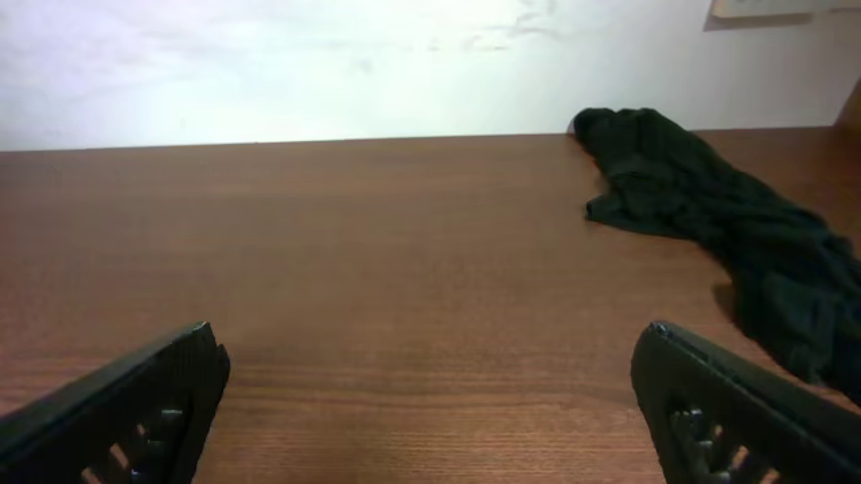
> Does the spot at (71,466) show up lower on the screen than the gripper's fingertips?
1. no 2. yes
2
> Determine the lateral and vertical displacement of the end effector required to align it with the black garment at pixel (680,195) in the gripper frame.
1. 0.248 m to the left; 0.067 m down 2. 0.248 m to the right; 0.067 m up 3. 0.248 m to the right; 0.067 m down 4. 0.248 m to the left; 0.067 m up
3
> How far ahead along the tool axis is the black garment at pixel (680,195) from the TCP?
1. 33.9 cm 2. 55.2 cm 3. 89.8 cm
1
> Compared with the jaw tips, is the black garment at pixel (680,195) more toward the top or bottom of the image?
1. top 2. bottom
1
